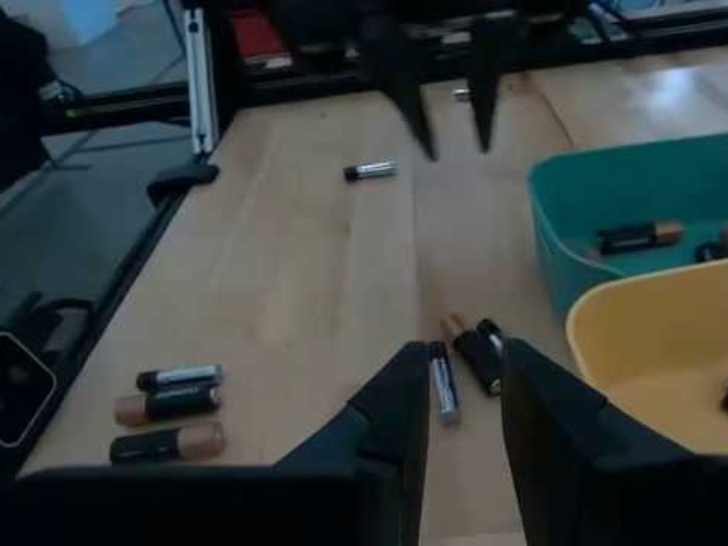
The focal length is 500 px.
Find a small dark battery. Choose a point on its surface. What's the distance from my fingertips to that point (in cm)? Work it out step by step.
Where the fingertips would meet: pixel (456, 359), depth ≈ 10.9 cm
Small dark battery: pixel (176, 402), depth ≈ 23.9 cm
Ahead = object depth - fingertip depth = 23.9 - 10.9 = 13.0 cm
Right of the fingertips ≈ -12.3 cm
Down from the fingertips ≈ 4.3 cm
Distance = √(ahead² + right² + down²) = √(13.0² + (-12.3)² + 4.3²) = 18.4 cm
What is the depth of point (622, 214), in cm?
29.8
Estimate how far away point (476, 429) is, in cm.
22.0
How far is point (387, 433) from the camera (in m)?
0.066
